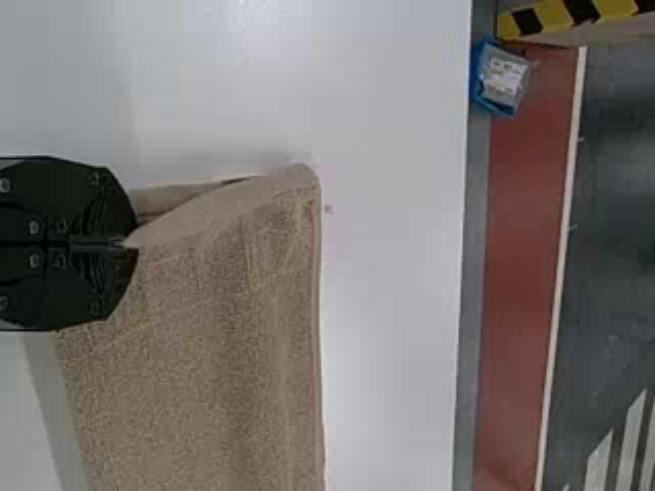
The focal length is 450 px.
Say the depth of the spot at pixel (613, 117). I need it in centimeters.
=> Its depth is about 297.1 cm.
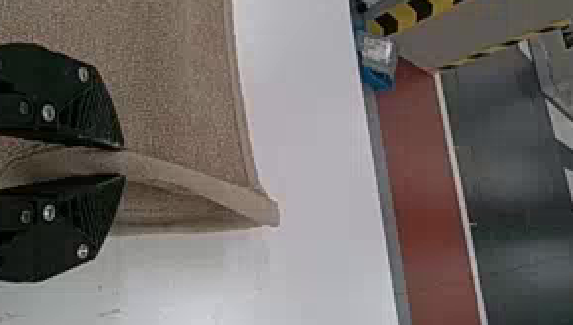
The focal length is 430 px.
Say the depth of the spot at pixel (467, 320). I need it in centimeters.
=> Its depth is about 244.6 cm.
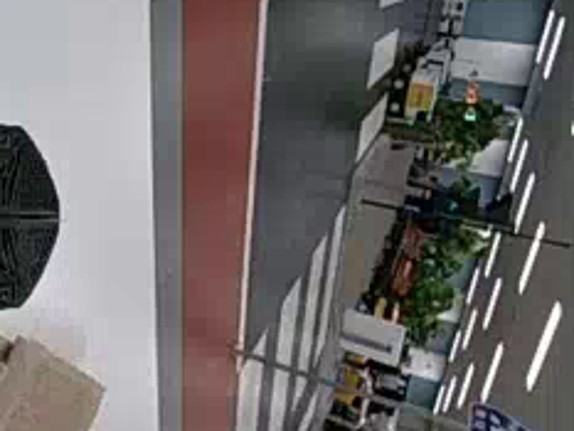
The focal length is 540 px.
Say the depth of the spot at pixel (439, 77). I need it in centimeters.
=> Its depth is about 873.0 cm.
